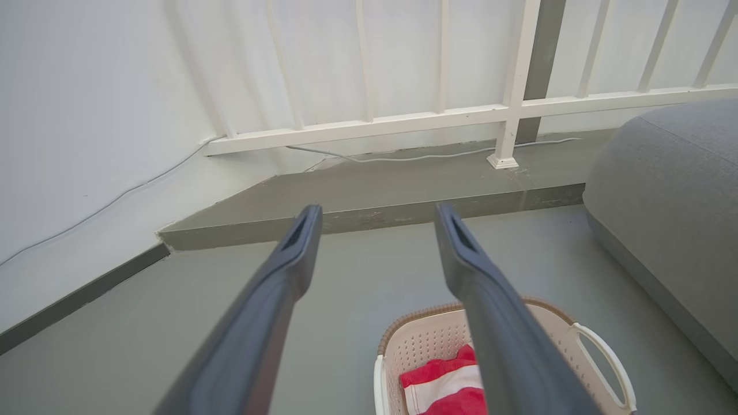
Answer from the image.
Distance of the white wall seen at (87,115) from the lens? In m, please. Number only.
=> 0.572
Give the depth of the basket seen at (421,346) relative to the camera. In m, please. Number only.
=> 0.458
Of the two, the spot at pixel (647,328) and the spot at pixel (450,252), which is closest to the camera?
=> spot at pixel (450,252)
Camera-wise, the spot at pixel (451,314) or the spot at pixel (263,232), which is closer?
=> spot at pixel (451,314)
